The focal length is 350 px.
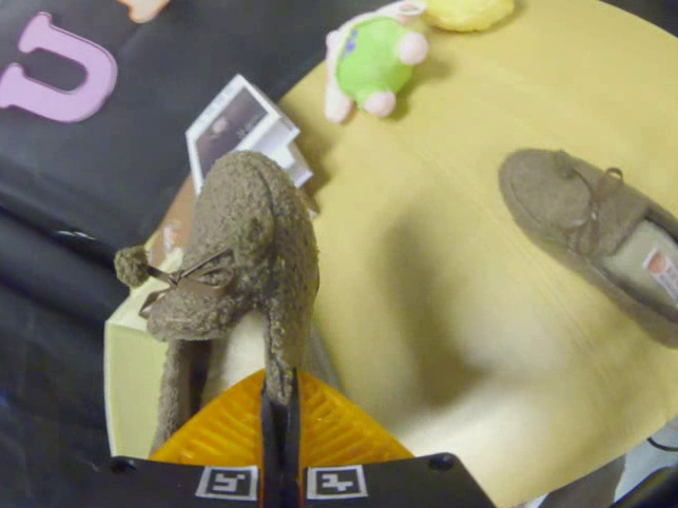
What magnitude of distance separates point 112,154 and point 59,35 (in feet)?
1.412

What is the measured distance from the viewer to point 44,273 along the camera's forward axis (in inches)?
27.13

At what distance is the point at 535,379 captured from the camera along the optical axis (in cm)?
23.5

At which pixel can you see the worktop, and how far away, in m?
(499, 376), 0.255 m

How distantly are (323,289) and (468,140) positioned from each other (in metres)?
0.262

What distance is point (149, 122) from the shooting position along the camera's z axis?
2.438 ft

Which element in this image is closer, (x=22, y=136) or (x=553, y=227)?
(x=553, y=227)

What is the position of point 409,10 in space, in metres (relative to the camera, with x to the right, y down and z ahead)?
(0.121, -0.396, 0.370)

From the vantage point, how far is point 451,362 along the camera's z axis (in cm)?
28.6

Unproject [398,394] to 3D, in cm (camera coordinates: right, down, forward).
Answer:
(6.0, 15.2, 30.0)

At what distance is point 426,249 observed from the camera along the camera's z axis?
34.8 cm

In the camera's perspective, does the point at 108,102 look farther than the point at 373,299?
Yes

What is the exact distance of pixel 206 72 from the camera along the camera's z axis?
697 mm

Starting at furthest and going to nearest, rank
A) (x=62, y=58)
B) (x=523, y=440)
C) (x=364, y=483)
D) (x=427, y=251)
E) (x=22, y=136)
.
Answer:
(x=22, y=136)
(x=62, y=58)
(x=427, y=251)
(x=523, y=440)
(x=364, y=483)

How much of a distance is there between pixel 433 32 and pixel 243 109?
36.0 centimetres

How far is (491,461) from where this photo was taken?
0.219 m

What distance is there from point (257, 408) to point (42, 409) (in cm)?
81.4

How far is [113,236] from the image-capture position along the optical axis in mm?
918

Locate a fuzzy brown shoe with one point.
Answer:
[237,253]
